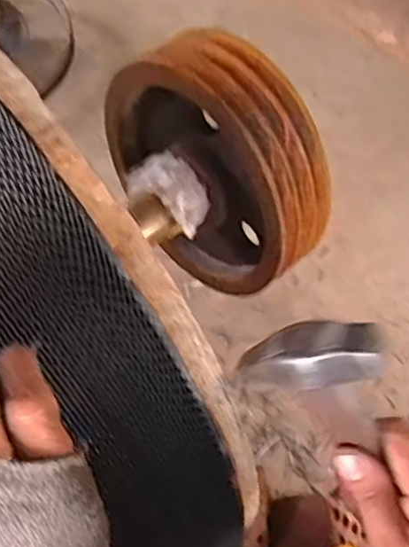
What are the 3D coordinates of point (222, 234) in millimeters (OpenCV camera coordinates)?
(23, -45, 799)

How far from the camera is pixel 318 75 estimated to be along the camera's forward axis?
4.911 feet

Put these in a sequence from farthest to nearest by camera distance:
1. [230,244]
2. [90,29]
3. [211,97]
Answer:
[90,29] > [230,244] > [211,97]

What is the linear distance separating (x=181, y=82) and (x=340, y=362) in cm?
43.5

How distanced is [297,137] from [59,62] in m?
0.991

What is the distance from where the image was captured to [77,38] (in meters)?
1.502

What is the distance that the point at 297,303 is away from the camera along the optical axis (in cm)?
109.2

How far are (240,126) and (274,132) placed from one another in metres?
0.037

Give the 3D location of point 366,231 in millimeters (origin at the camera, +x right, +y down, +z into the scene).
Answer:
(323, -76, 1257)

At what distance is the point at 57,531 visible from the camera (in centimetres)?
24.2

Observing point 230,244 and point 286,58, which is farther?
point 286,58

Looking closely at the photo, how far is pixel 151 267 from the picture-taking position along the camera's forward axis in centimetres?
36.5

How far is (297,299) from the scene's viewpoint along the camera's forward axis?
1.094m

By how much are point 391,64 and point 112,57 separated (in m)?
0.620

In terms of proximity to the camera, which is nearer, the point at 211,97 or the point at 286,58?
the point at 211,97

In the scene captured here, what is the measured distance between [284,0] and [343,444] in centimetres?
158.4

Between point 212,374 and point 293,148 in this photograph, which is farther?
point 293,148

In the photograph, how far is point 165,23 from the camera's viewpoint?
1.634 meters

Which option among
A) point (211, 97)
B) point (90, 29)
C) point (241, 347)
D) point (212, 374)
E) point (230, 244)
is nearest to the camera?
point (212, 374)

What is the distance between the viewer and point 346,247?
1.248m

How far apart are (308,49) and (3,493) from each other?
1.456 metres

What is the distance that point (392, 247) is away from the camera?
1245 mm

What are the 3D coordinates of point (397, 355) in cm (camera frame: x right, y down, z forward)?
(34.4, 14.8, 108.7)
